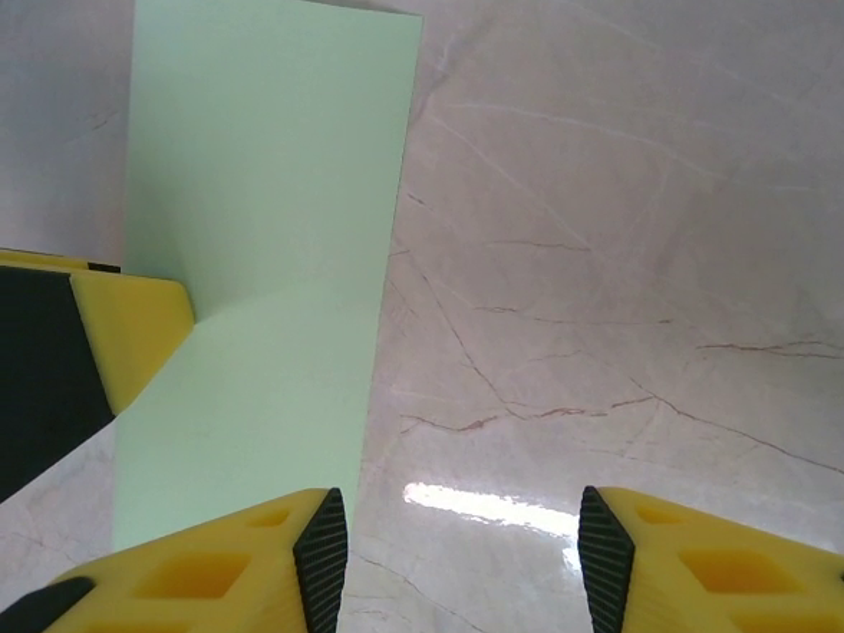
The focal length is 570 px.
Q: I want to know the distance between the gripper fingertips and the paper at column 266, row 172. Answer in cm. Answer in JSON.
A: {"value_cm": 12.2}
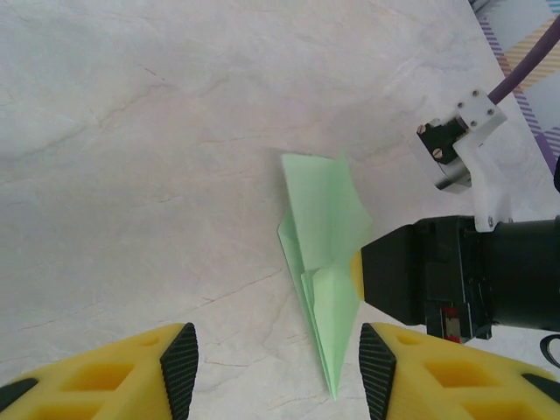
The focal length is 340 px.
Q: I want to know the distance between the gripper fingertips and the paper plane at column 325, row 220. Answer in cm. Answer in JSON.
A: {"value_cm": 22.4}
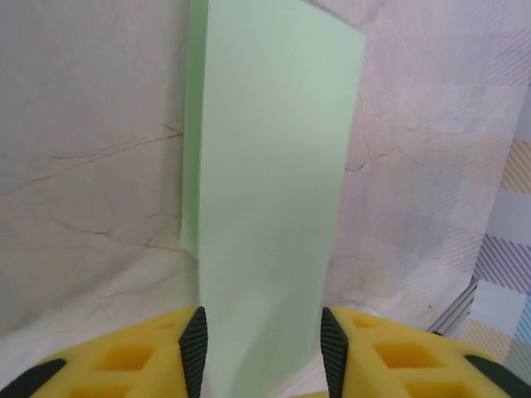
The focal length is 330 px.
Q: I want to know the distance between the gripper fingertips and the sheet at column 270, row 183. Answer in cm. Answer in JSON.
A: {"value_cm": 6.5}
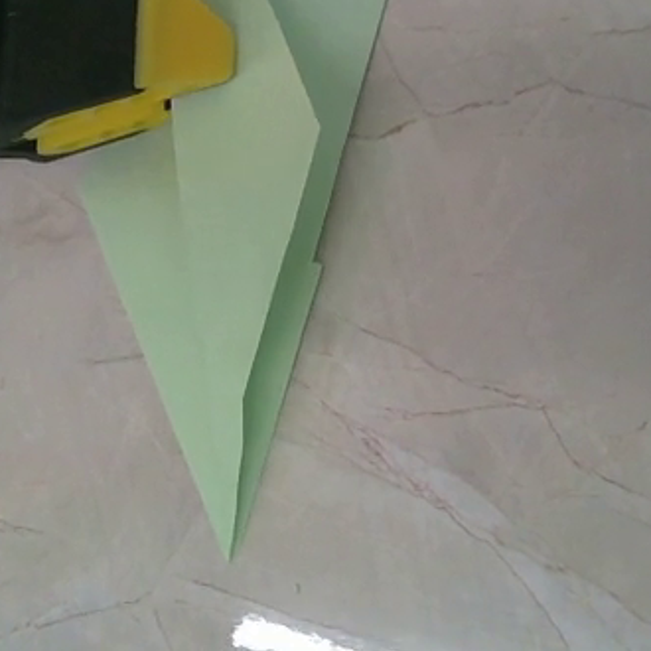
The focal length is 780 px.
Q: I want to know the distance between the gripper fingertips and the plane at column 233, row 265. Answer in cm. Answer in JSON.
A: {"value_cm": 15.8}
